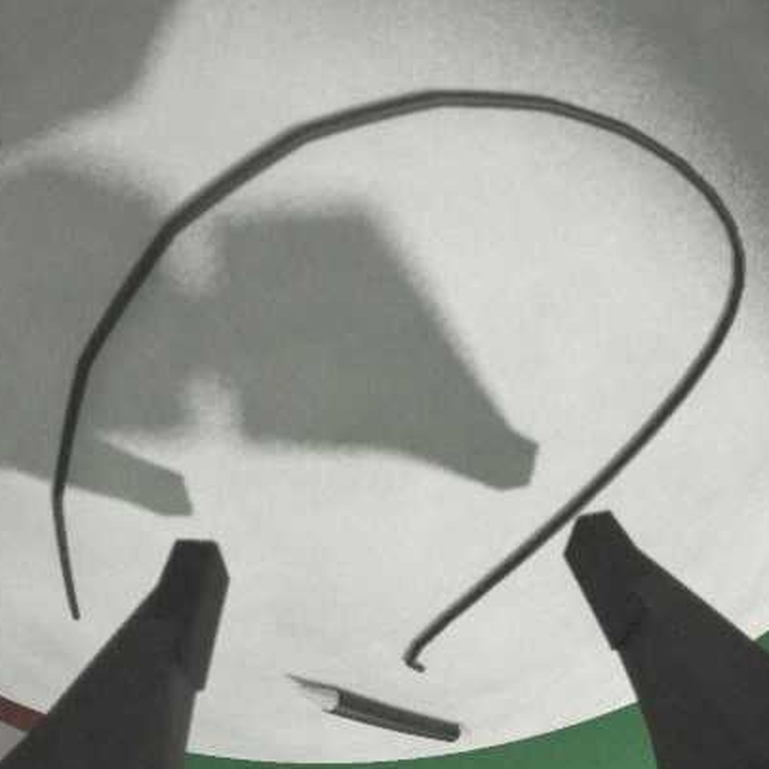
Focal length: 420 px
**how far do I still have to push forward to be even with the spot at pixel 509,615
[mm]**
Roughly 20 millimeters

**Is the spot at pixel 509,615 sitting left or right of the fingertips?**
Right

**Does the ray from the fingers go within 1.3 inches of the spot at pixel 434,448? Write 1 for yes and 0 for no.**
1

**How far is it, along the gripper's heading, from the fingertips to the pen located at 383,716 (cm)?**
Roughly 1.0 centimeters

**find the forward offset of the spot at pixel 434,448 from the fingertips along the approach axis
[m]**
Roughly 0.018 meters

